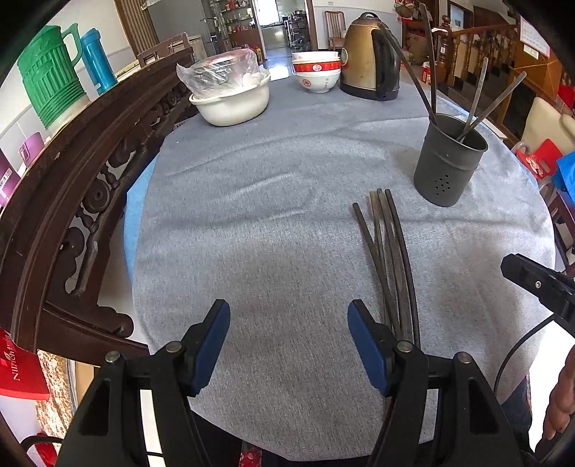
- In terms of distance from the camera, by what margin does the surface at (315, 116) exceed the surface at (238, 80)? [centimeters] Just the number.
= 6.4
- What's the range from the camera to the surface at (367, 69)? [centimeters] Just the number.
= 35.3
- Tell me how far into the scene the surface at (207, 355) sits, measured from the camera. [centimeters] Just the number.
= 7.8
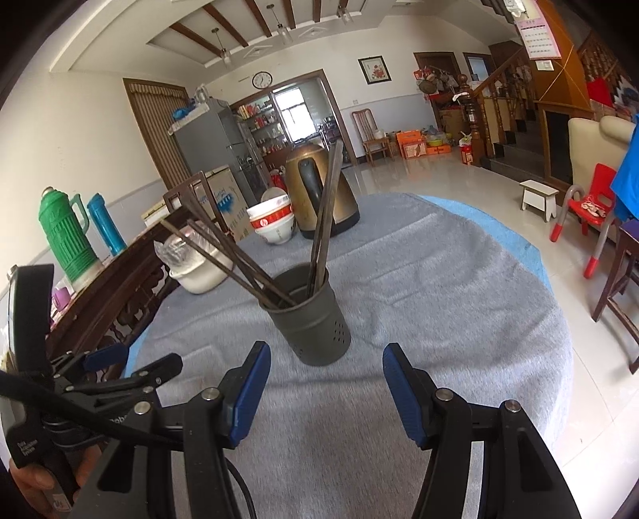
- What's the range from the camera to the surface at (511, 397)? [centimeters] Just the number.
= 16.1
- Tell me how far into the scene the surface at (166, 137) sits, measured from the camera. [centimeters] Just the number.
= 209.6
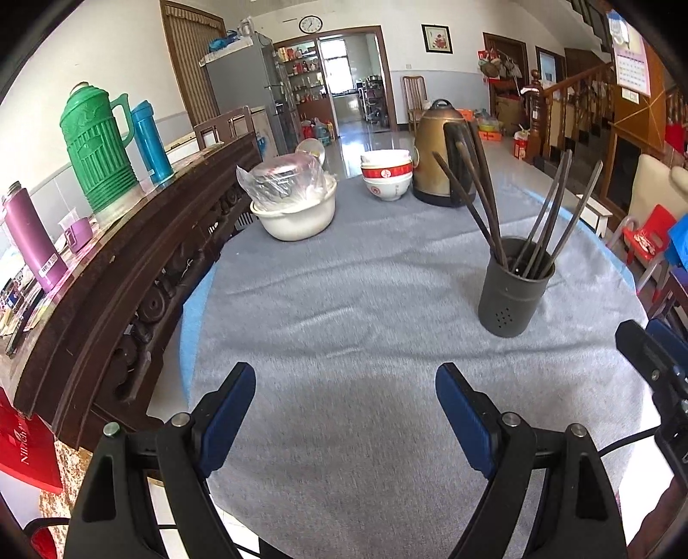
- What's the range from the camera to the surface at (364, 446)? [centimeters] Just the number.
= 22.9
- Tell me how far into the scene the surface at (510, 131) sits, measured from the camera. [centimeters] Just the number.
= 311.3
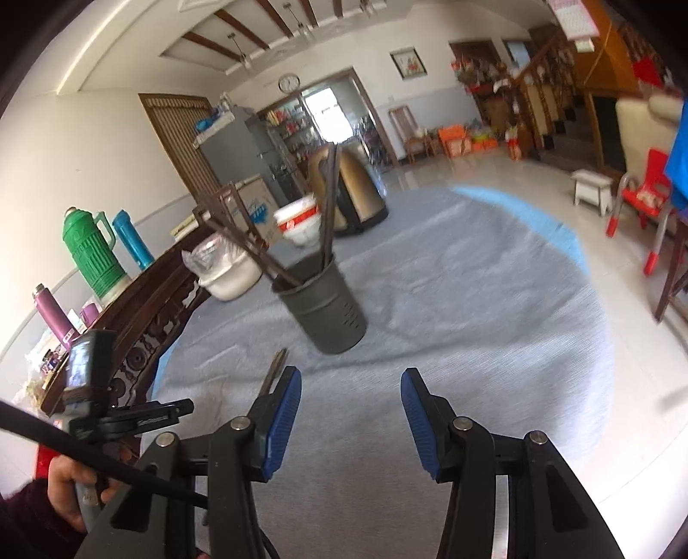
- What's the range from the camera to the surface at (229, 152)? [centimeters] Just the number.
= 242.0
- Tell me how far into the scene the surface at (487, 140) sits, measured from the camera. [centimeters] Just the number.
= 309.1
